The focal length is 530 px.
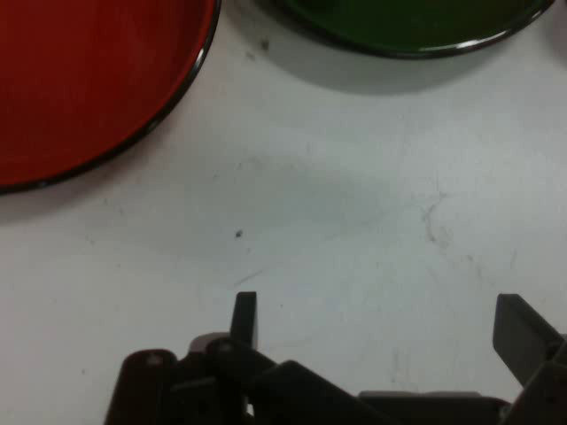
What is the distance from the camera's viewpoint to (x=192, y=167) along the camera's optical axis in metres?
0.316

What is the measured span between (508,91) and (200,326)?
0.233 meters

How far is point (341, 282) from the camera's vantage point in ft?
1.003

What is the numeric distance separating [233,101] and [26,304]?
0.165 metres

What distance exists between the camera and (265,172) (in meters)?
0.317

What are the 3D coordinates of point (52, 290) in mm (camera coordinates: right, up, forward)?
(-128, -44, 300)

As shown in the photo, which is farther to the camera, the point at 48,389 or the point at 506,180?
the point at 506,180

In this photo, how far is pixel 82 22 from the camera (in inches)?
12.93

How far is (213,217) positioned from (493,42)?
0.192 meters

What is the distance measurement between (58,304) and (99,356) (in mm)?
37

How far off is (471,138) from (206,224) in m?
0.167

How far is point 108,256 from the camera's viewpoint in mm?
304

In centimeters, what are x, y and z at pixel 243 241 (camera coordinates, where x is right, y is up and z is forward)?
(-2.4, -1.7, 30.9)

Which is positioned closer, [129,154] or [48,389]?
[48,389]

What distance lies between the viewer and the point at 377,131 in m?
0.325

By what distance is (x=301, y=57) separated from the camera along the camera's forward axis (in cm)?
33.3

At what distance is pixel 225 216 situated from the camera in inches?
12.25

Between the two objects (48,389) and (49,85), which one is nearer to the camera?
(48,389)

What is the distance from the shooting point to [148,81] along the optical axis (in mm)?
319

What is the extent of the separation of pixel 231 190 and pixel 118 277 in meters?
0.080

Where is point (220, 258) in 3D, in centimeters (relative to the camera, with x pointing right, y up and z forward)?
(-3.7, -2.7, 30.6)
